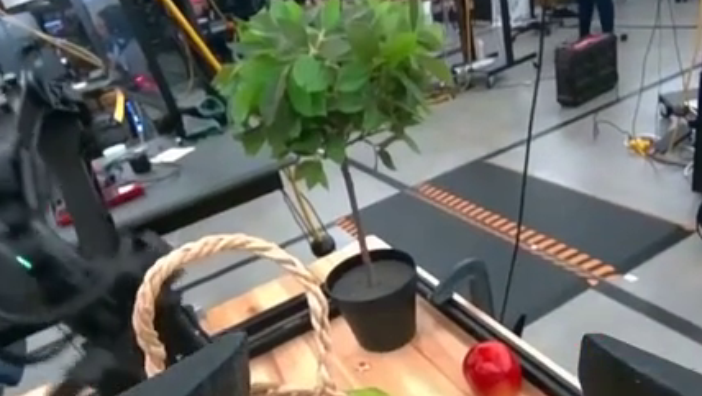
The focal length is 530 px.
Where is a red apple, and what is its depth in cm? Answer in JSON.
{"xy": [492, 370], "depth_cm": 56.9}
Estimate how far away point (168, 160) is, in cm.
122.8
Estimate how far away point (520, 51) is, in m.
5.23
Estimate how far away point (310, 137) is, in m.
0.50
